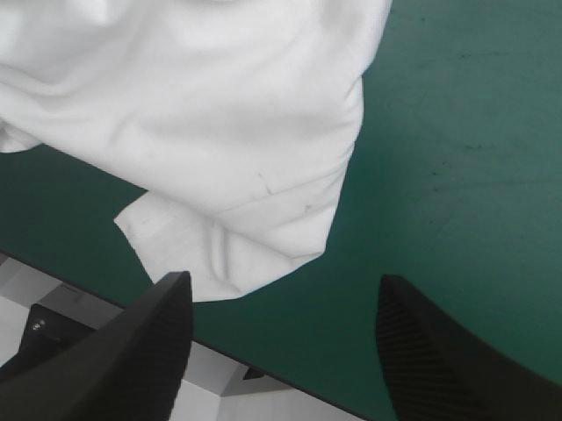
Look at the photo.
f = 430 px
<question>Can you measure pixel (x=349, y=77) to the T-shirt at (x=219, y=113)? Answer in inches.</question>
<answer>The distance is about 2.4 in.</answer>
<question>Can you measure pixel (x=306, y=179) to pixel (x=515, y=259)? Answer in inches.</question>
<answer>The distance is about 4.5 in.</answer>
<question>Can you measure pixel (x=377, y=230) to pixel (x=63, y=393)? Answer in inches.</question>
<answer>The distance is about 7.1 in.</answer>
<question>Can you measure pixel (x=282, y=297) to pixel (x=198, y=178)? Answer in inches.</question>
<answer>The distance is about 3.3 in.</answer>
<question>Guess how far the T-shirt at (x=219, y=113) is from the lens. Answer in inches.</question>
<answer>I'd estimate 7.9 in.</answer>
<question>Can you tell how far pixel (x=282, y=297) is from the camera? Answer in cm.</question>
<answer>24.2 cm.</answer>
